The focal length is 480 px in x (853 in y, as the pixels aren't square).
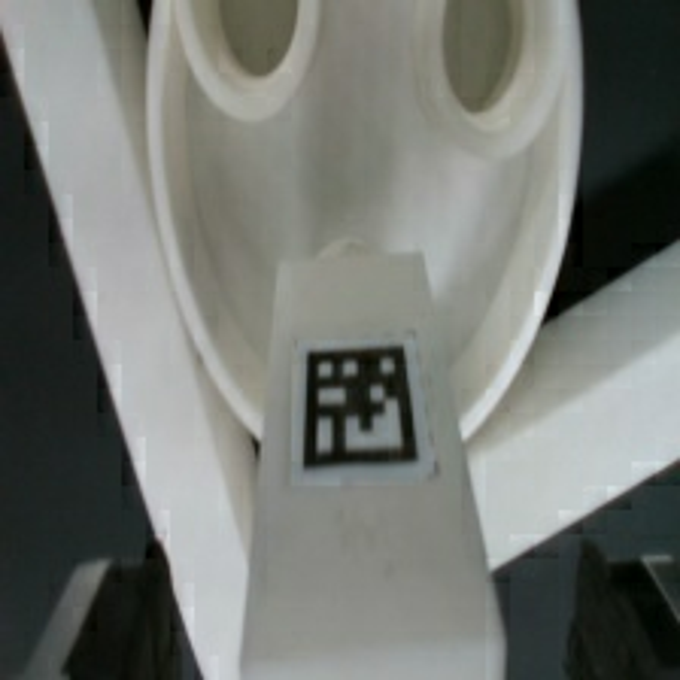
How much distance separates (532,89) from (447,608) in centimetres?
8.3

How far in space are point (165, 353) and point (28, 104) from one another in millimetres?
44

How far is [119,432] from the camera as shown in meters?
0.154

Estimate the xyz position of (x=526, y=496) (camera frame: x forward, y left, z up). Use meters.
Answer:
(0.131, -0.050, -0.025)

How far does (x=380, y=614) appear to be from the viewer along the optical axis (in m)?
0.068

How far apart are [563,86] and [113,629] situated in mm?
111

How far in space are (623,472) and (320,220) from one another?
0.303 feet

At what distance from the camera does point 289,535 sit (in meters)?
0.076

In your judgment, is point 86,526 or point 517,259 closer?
point 517,259

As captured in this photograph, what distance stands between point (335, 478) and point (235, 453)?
0.064 metres

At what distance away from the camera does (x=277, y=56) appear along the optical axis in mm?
131

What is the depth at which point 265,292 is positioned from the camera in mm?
142

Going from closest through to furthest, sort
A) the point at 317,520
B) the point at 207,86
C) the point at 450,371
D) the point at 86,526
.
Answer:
the point at 317,520 < the point at 207,86 < the point at 450,371 < the point at 86,526

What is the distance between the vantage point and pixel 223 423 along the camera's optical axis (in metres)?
0.134

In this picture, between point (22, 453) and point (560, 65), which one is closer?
point (560, 65)

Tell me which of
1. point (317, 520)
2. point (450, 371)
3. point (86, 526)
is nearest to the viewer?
point (317, 520)

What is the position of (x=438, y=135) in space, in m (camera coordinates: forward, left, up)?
(0.135, -0.026, 0.032)

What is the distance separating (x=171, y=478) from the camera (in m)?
0.130

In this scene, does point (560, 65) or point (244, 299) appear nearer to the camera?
point (560, 65)

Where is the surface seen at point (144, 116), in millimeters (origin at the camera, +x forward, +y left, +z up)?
(122, 51, 31)

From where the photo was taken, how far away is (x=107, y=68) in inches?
4.41

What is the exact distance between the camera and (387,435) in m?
0.087

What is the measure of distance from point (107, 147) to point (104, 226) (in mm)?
11
